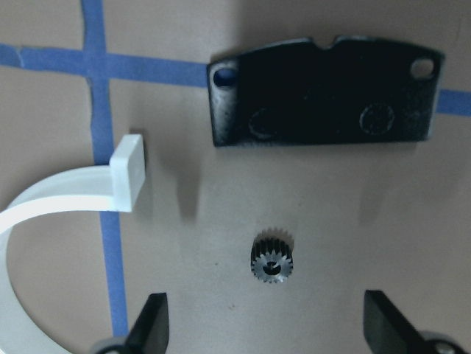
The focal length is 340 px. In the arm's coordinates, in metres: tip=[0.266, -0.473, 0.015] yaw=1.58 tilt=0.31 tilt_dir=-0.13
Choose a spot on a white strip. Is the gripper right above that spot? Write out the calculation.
White strip: pixel (66, 192)
Where the gripper would land: (263, 278)
Error right in the image: about -0.084 m
Error up in the image: about 0.055 m
Image right, in the arm's axes = (cos(yaw), sin(yaw)) = (cos(1.58), sin(1.58)) = (-0.009, 1.000)
Image up, in the arm's axes = (-sin(yaw), cos(yaw)) = (-1.000, -0.009)
Move = error right * image right + error up * image up = -0.084 * (-0.009, 1.000) + 0.055 * (-1.000, -0.009) = (-0.054, -0.084) m
Goal = tip + move = (0.266, -0.473) + (-0.054, -0.084) = (0.212, -0.557) m
Distance to move = sqrt((-0.054)^2 + (-0.084)^2) = 0.100 m
Lined up (within 0.02 m)? 0.100 >= 0.02, so no
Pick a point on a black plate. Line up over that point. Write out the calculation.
Black plate: pixel (324, 91)
Where the gripper would land: (263, 278)
Error right in the image: about 0.023 m
Error up in the image: about 0.094 m
Image right, in the arm's axes = (cos(yaw), sin(yaw)) = (cos(1.58), sin(1.58)) = (-0.009, 1.000)
Image up, in the arm's axes = (-sin(yaw), cos(yaw)) = (-1.000, -0.009)
Move = error right * image right + error up * image up = 0.023 * (-0.009, 1.000) + 0.094 * (-1.000, -0.009) = (-0.094, 0.022) m
Goal = tip + move = (0.266, -0.473) + (-0.094, 0.022) = (0.172, -0.451) m
Distance to move = sqrt((-0.094)^2 + 0.022^2) = 0.097 m
Already lined up (within 0.02 m)? 0.097 >= 0.02, so no
